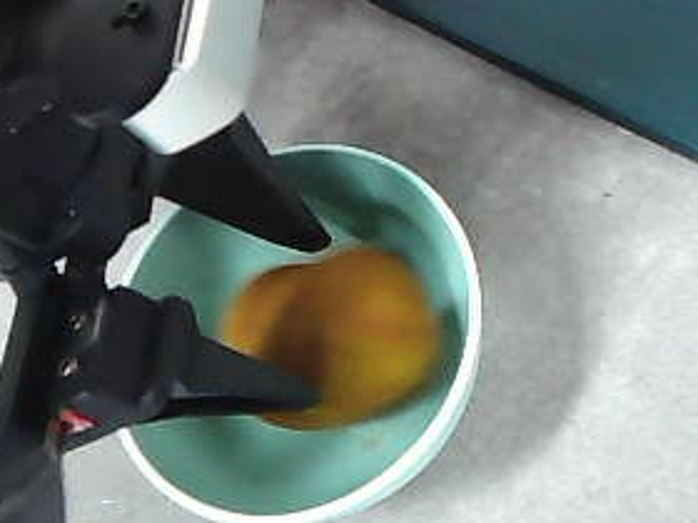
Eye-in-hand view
Estimate the real-world distance between the surface at x=557, y=305 and the surface at x=120, y=165. Answer in millimetres. The distance of the surface at x=557, y=305 from the surface at x=120, y=165 is about 167 millimeters.
Which one's further back, the surface at x=557, y=305 or the surface at x=83, y=90? Comparing how far the surface at x=557, y=305 and the surface at x=83, y=90 are from the camera, the farther is the surface at x=557, y=305.
Find the difference in distance from the camera, the surface at x=270, y=384 versus the surface at x=120, y=165. Answer in millimetres. Compared with the surface at x=120, y=165, the surface at x=270, y=384 is farther from the lens by 47 millimeters.
Which object lies further away from the lens, the surface at x=220, y=33 or the surface at x=188, y=339? Comparing how far the surface at x=220, y=33 and the surface at x=188, y=339 are from the camera, the farther is the surface at x=188, y=339.
distance camera the surface at x=38, y=143
Answer in millimetres. The camera is separated from the surface at x=38, y=143 by 252 millimeters.
What's the as-the-crow-flies distance from the surface at x=270, y=384 to the surface at x=38, y=143? Answer in millimetres. distance from the surface at x=270, y=384 to the surface at x=38, y=143 is roughly 97 millimeters
If you measured straight from the surface at x=83, y=90 to the surface at x=220, y=33 with a ruler, what would you get? Answer in millimetres. Taking depth into account, the surface at x=83, y=90 and the surface at x=220, y=33 are 31 millimeters apart.
